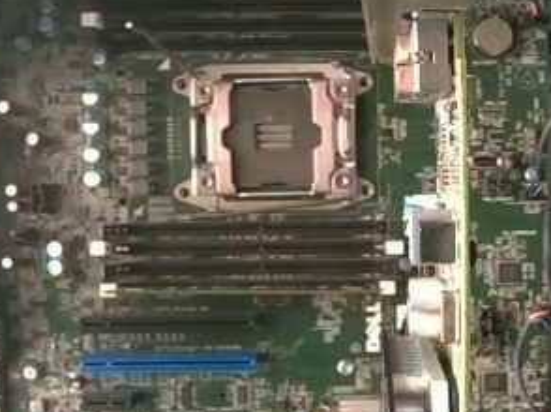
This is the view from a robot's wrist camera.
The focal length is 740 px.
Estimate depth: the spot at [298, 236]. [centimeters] 38.4 cm
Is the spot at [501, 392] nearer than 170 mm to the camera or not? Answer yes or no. No
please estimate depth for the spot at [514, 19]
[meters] 0.373 m
